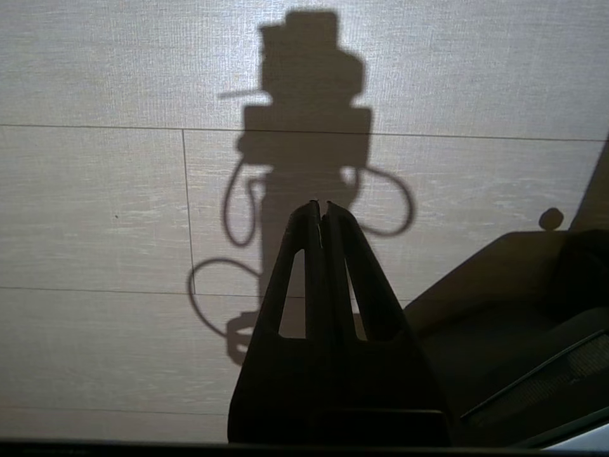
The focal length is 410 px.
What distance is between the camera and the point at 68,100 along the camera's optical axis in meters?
0.400

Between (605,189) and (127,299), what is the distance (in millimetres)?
556

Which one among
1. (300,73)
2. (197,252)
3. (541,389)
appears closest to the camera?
(541,389)

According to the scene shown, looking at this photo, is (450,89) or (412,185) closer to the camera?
(450,89)

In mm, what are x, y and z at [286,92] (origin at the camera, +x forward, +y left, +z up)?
(405, 18, 133)

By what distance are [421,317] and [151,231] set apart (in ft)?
1.103

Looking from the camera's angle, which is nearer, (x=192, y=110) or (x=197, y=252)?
(x=192, y=110)

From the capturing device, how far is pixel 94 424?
576 millimetres

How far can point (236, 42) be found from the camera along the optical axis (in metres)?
0.386

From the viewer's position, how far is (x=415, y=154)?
0.434 meters

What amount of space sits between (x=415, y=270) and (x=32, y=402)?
1.830 feet

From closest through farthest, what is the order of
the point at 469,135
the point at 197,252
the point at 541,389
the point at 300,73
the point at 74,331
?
the point at 541,389 < the point at 300,73 < the point at 469,135 < the point at 197,252 < the point at 74,331

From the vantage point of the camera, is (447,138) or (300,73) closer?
(300,73)

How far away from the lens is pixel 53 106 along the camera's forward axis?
0.402 metres

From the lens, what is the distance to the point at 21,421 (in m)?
0.573

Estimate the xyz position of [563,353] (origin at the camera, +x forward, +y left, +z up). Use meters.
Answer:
(0.301, -0.185, -0.090)

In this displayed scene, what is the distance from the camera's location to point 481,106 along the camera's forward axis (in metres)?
0.417

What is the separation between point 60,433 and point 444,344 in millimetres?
558

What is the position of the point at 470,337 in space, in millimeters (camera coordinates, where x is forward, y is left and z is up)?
(456, -180, -119)

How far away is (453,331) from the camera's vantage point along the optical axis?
488mm

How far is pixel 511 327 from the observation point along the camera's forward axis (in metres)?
0.449

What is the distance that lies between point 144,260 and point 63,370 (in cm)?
21.8

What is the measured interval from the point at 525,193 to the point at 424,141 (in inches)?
5.09
